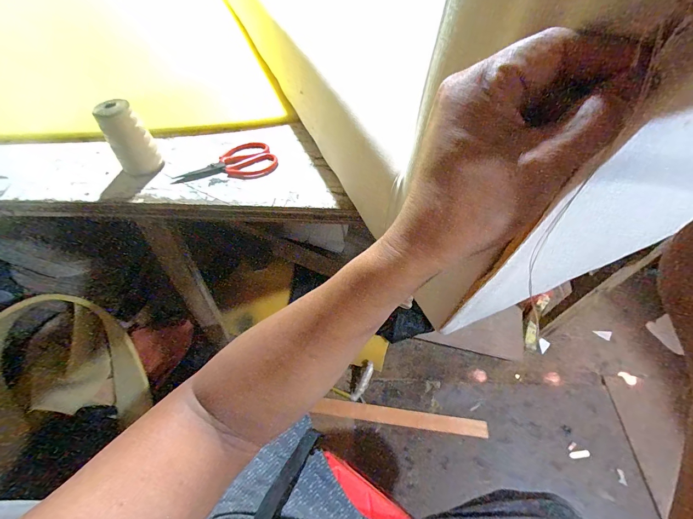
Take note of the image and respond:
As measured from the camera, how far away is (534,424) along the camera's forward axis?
1011 millimetres

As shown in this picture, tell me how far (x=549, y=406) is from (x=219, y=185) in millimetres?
1174

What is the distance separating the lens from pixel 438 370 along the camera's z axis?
111.7 cm

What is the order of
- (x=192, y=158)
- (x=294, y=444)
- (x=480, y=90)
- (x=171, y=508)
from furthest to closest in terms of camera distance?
(x=192, y=158) → (x=294, y=444) → (x=171, y=508) → (x=480, y=90)

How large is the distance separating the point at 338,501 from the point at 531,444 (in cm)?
79.9

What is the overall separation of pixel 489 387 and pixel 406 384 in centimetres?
28.3

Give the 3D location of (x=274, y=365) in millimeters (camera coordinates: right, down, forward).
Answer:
(-55, 81, 246)

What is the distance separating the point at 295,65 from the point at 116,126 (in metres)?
0.330

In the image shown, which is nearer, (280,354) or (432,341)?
(280,354)

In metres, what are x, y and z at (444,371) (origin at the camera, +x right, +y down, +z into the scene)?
(0.341, 0.388, 1.118)

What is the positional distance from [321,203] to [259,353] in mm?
368

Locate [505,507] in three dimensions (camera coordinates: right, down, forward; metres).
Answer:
(0.267, 0.418, 0.543)

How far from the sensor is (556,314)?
1.124 metres

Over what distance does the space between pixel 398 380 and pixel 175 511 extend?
0.947 meters

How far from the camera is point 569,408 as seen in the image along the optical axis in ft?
3.378

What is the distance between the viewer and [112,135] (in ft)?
1.780

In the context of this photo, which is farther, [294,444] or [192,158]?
[192,158]

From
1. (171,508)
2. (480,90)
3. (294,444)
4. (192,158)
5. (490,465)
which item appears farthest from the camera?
(490,465)

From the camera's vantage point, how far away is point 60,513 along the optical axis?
0.633ft

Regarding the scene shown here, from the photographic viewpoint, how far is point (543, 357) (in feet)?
3.643

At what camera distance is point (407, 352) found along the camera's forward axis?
3.726 feet

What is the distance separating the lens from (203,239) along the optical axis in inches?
24.42
